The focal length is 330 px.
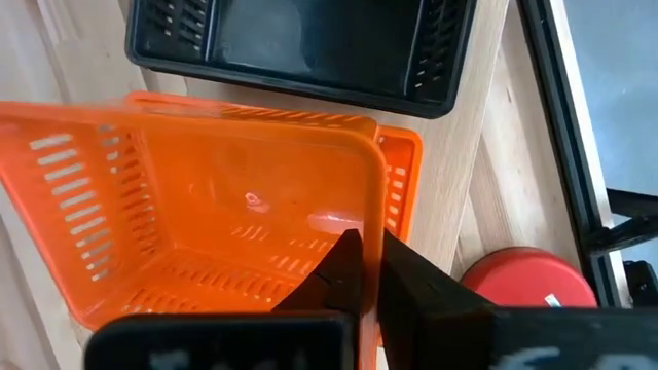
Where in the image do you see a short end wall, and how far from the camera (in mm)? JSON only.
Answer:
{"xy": [377, 220], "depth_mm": 80}

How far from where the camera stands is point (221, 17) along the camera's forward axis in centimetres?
21.0

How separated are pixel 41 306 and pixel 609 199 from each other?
682 mm

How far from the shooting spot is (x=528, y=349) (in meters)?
0.035

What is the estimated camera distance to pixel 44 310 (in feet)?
1.326

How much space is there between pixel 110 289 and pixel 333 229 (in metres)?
0.117

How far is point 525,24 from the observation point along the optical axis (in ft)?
1.123

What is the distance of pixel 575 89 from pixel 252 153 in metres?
0.346

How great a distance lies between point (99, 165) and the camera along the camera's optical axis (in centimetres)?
15.8

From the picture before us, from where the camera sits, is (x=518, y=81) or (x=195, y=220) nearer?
(x=195, y=220)

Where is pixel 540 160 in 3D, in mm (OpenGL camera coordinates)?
(224, 27, -361)

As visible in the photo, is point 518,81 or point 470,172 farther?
point 518,81

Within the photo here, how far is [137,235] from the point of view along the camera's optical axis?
0.179m

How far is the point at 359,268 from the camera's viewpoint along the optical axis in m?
0.076

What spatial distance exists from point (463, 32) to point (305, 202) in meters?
0.109

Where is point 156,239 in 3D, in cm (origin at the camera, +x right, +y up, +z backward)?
(-10.2, -3.1, -18.9)

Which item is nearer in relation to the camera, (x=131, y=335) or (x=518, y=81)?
(x=131, y=335)

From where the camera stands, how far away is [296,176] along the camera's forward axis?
6.33 inches
